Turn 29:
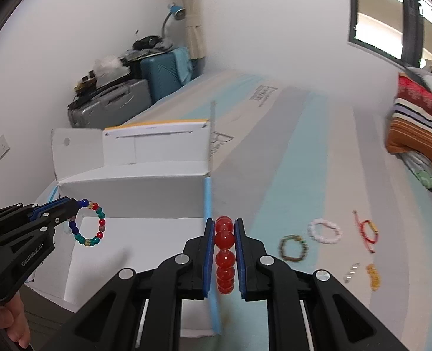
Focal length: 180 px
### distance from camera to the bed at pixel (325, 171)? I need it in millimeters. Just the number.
477

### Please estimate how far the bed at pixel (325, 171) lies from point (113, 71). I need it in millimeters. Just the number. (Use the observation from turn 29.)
1040

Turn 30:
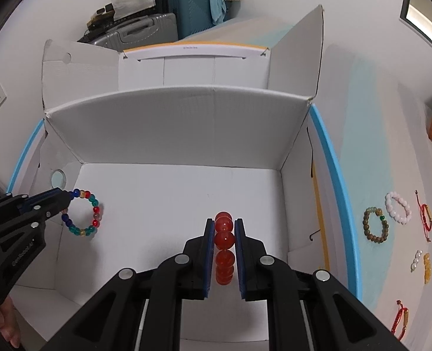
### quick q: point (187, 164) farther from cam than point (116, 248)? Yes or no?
Yes.

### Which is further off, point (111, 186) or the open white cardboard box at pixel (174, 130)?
point (111, 186)

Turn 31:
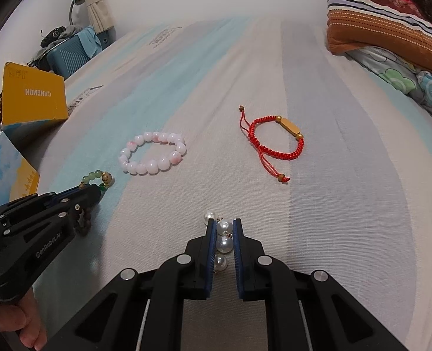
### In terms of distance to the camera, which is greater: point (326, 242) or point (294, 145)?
point (294, 145)

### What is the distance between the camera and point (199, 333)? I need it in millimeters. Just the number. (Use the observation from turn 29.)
206

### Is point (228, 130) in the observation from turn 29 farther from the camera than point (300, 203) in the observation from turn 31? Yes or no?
Yes.

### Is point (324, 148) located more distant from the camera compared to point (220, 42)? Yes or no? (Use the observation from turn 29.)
No.

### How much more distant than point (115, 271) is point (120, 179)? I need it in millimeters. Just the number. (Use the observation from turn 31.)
55

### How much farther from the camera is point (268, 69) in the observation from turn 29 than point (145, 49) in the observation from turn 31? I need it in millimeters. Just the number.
426

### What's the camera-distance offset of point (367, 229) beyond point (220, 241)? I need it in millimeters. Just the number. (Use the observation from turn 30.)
73

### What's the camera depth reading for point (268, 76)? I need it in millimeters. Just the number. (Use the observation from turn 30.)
334

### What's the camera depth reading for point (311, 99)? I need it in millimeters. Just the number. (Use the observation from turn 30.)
146

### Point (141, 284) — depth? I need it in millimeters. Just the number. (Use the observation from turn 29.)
63

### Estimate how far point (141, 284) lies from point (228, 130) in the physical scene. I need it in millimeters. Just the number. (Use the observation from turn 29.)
631

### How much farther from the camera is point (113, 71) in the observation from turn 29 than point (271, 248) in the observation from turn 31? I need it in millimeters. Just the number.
594

